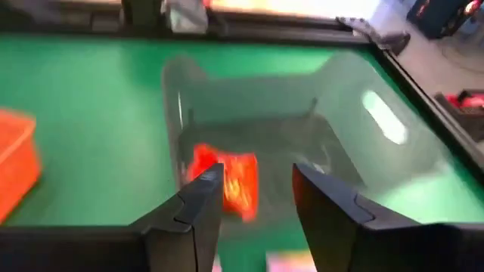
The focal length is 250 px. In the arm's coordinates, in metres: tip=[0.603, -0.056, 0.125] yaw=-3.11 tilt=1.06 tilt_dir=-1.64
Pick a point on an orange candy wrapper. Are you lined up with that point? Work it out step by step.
Orange candy wrapper: at (240, 177)
Spot straight below the gripper: (229, 249)
Offset right in the picture ≈ 0.005 m
Offset up in the picture ≈ 0.053 m
Picture right, in the arm's axes = (cos(yaw), sin(yaw)) = (cos(-3.11), sin(-3.11)) = (-1.000, -0.032)
Picture up, in the arm's axes = (-sin(yaw), cos(yaw)) = (0.032, -1.000)
Move = offset right * picture right + offset up * picture up = 0.005 * (-1.000, -0.032) + 0.053 * (0.032, -1.000) = (-0.003, -0.053) m
New position = tip + move = (0.603, -0.056) + (-0.003, -0.053) = (0.600, -0.109) m
Length of the move = sqrt((-0.003)^2 + (-0.053)^2) = 0.053 m
Lined up (within 0.02 m)? 0.053 >= 0.02, so no
